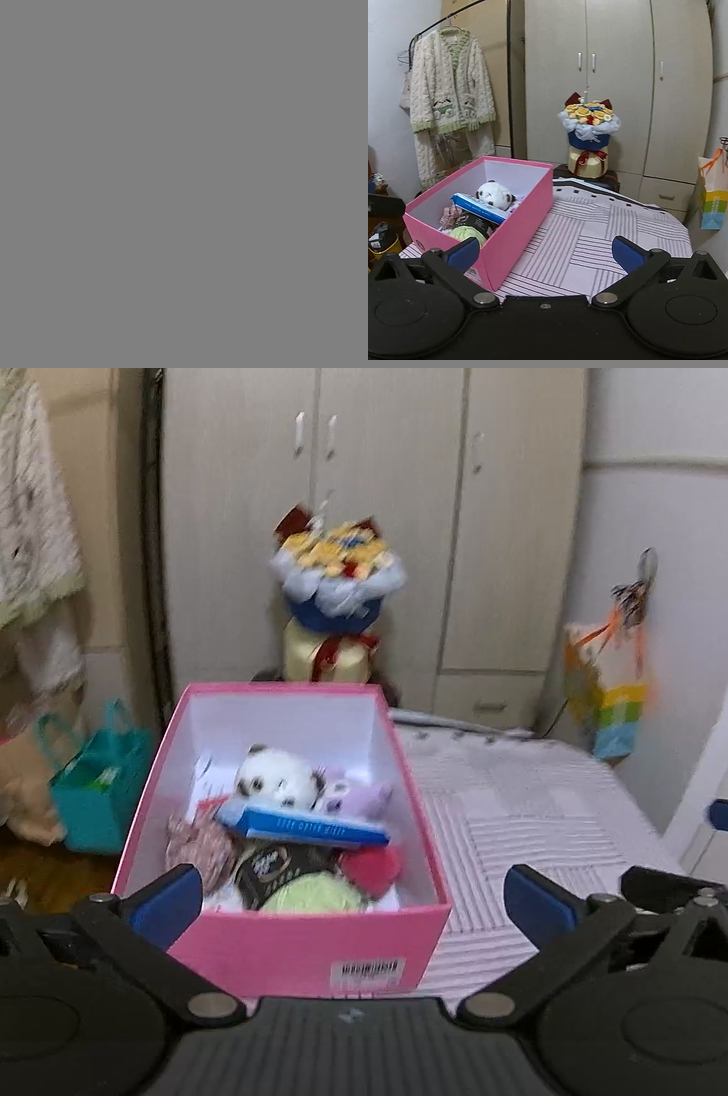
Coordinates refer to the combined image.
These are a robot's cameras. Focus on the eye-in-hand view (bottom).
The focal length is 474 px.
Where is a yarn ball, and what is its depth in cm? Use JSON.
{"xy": [311, 897], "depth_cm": 30.6}
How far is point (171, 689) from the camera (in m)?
1.204
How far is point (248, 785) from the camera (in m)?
0.400
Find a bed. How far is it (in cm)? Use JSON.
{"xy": [520, 812], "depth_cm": 51.9}
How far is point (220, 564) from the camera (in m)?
1.034
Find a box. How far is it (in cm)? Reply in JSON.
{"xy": [311, 953], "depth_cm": 28.0}
